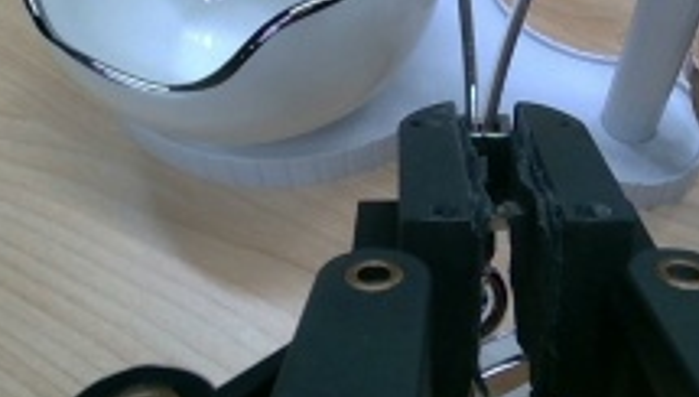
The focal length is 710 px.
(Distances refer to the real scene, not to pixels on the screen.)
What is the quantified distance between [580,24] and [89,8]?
0.193m

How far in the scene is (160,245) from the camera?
252 mm

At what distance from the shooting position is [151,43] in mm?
271

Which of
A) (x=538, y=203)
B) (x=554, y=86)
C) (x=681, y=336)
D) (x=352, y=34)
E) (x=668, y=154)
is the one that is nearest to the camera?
(x=681, y=336)

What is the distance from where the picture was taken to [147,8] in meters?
0.275

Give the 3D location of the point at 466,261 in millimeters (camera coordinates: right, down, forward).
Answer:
(13, 7, 80)

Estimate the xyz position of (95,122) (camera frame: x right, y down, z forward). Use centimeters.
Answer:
(-9.8, -3.0, 28.5)

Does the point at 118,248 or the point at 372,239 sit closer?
the point at 372,239

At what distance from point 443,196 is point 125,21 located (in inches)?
8.41

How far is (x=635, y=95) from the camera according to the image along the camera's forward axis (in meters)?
0.222

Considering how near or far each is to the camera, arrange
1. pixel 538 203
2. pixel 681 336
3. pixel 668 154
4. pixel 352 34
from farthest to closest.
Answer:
pixel 668 154, pixel 352 34, pixel 538 203, pixel 681 336

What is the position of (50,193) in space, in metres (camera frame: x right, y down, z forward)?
(-0.107, -0.003, 0.269)

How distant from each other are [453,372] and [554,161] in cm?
3.0

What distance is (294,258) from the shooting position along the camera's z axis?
0.802ft

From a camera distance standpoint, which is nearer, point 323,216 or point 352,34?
point 352,34

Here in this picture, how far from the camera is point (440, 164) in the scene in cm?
9.2

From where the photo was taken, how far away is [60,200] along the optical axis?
0.874 feet

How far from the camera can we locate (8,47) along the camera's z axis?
1.028ft

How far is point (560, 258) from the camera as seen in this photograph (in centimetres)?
7.8

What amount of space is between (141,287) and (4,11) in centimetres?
16.3

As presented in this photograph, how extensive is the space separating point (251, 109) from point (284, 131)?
0.060 feet

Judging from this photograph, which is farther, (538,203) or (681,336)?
(538,203)

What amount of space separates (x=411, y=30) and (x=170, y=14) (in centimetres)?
11.2
